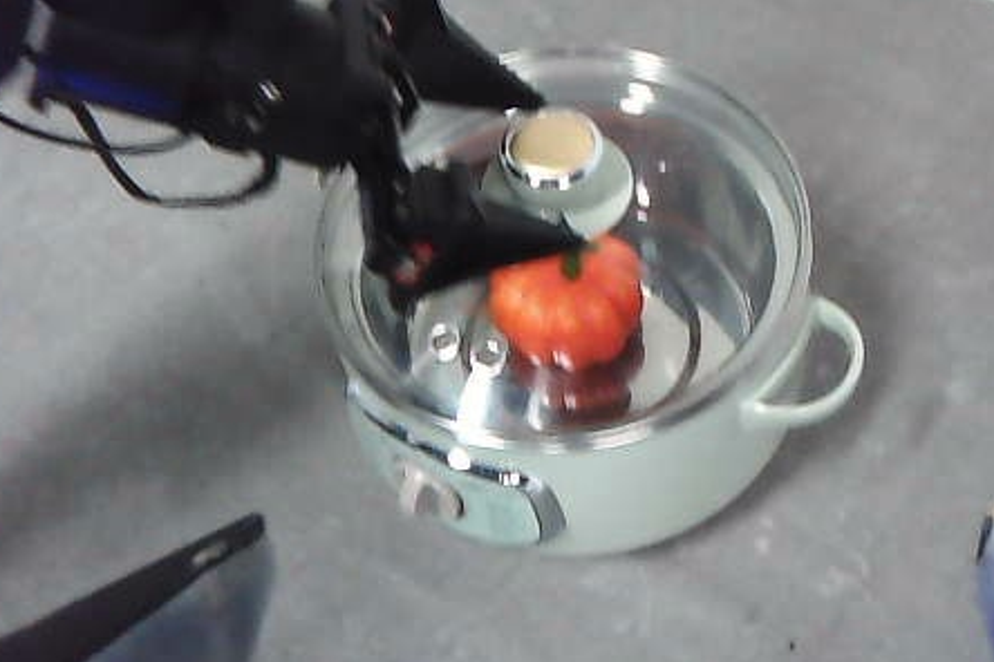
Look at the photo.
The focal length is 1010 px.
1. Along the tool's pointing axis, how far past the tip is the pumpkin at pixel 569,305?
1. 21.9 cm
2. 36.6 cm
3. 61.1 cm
2
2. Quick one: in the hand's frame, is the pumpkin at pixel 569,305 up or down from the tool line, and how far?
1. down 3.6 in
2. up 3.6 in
1
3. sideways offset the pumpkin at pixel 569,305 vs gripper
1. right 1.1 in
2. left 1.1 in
2
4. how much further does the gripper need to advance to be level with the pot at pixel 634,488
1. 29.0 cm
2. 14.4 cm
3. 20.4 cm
1
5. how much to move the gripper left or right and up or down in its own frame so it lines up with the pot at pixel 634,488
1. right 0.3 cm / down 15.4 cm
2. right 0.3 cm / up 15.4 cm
1
